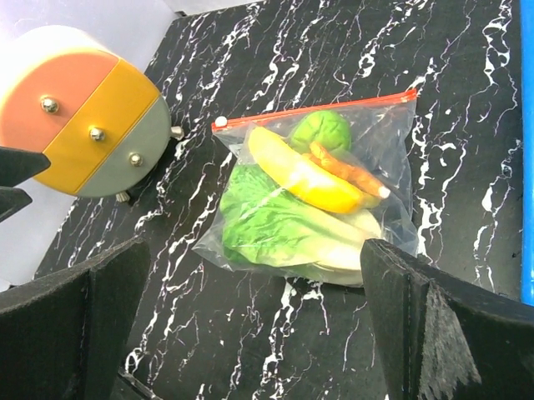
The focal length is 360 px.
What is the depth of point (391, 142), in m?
0.44
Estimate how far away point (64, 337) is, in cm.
8.7
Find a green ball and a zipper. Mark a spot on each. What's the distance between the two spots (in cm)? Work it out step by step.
Green ball: at (324, 127), depth ~ 38.0 cm
Zipper: at (402, 97), depth ~ 45.0 cm
Difference across the image ~ 12.0 cm
Depth difference = 45.0 - 38.0 = 7.0 cm
Straight-line distance = sqrt(difference across the image**2 + depth difference**2) = sqrt(12.0**2 + 7.0**2) = 13.9 cm
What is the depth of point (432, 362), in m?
0.09
